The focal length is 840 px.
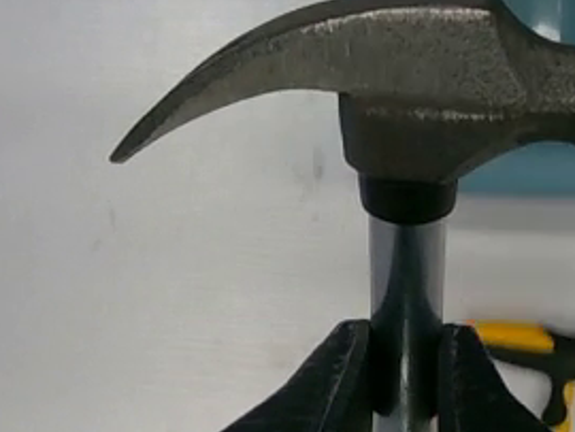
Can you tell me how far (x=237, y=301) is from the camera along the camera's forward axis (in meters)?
0.39

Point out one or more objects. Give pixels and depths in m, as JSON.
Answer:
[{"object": "hammer", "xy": [441, 86], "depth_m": 0.110}]

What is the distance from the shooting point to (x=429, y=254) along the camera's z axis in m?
0.12

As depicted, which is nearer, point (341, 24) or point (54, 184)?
point (341, 24)

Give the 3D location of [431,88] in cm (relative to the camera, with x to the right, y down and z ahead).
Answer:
(1.9, -1.7, 11.0)

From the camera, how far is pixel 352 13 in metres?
0.11

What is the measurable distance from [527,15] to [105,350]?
24.3 centimetres

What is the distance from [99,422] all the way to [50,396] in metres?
0.03

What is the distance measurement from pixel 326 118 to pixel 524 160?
0.395 feet

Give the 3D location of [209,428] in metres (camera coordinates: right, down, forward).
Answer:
(-0.035, 0.099, 0.395)

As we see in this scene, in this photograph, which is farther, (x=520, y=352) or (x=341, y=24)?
(x=520, y=352)

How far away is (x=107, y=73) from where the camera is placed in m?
0.39

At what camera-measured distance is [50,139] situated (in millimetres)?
399

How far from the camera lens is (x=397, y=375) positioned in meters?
0.14

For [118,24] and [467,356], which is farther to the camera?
[118,24]

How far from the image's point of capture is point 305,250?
387 millimetres

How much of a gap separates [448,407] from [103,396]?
0.32 metres

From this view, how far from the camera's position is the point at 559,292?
1.224 feet
